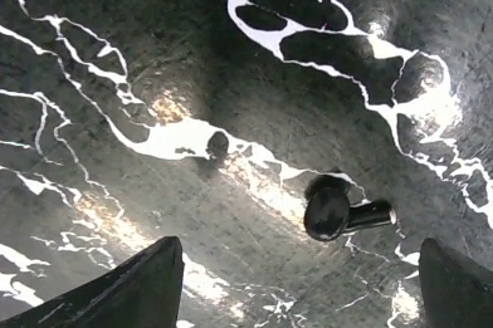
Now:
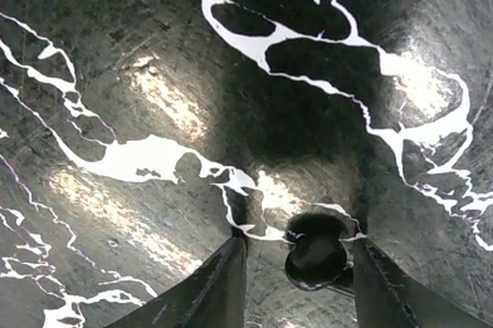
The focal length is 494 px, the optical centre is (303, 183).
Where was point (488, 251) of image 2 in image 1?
[478, 213]
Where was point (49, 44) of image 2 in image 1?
[107, 44]
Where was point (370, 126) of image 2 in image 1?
[368, 103]
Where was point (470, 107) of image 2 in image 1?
[451, 83]
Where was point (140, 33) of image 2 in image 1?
[179, 32]
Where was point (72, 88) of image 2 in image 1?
[123, 80]
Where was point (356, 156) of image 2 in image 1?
[358, 130]
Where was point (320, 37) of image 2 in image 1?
[323, 29]
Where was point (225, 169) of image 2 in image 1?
[249, 145]
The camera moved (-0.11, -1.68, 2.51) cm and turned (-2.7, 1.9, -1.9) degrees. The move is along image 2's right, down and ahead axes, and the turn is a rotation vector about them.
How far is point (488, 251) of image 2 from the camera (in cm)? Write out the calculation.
Same point in image 1: (478, 213)
Lens distortion: small
With the camera's turn undone = (478, 213) rotated by (2.7, -1.9, 1.9) degrees = (459, 195)
Disparity in y = 195 - 251 = -56 px
Pixels from centre = 195 - 183 = 12 px
Depth = (focal length · move down - pixels from centre · move ahead) / disparity = (494 · (-1.68) - 12 · 2.51) / (-56) = (-829.92 - 30.12) / (-56) = -860.04 / (-56) = 15.4 cm
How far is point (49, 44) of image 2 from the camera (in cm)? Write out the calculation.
Same point in image 1: (107, 44)
Lens distortion: small
With the camera's turn undone = (107, 44) rotated by (2.7, -1.9, 1.9) degrees = (90, 9)
Disparity in x = 90 - 49 = 41 px
Pixels from centre = 90 - 303 = -213 px
Depth = (focal length · move right - pixels from centre · move ahead) / disparity = (494 · (-0.11) - (-213) · 2.51) / 41 = (-54.34 - (-534.63)) / 41 = 480.29 / 41 = 11.7 cm
